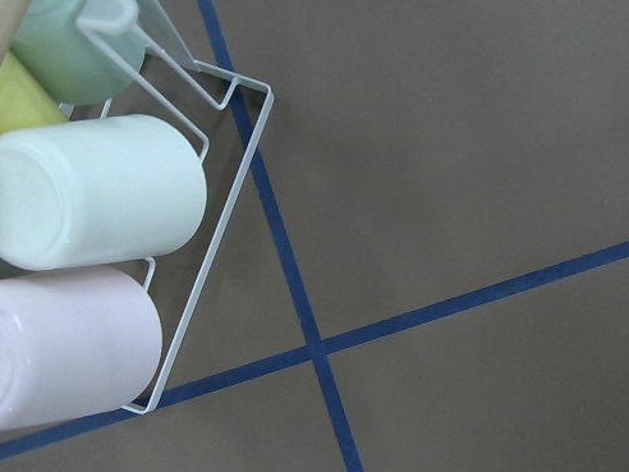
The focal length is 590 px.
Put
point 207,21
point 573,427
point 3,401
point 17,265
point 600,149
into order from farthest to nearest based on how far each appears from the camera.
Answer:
point 207,21 > point 600,149 > point 573,427 > point 17,265 > point 3,401

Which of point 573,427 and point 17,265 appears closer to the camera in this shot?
point 17,265

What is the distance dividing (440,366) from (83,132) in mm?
243

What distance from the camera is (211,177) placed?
403mm

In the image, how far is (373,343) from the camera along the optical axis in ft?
1.23

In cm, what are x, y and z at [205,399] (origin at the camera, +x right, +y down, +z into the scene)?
(-7.0, 10.4, 38.0)

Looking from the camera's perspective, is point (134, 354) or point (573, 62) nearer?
point (134, 354)

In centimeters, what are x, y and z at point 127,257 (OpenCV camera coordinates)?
(-8.8, 1.0, 28.4)

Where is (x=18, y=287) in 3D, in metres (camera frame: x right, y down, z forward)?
(-0.118, 0.021, 0.243)

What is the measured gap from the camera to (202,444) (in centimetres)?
37.5

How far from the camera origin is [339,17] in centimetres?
41.5

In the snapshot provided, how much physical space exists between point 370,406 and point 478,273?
109 mm

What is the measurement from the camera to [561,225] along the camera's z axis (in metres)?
0.38

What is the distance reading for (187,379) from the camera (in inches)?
15.06

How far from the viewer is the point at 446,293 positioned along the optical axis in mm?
376

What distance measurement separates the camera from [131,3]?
27.0 cm

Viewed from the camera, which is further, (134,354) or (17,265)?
(134,354)

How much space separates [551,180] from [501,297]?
8.3 cm

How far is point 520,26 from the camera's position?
40.2cm

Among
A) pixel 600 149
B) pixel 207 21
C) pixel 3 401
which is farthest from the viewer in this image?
pixel 207 21

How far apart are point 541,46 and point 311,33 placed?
15.6cm

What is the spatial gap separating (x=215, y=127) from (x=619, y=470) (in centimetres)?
33.7

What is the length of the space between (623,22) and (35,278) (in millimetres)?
389
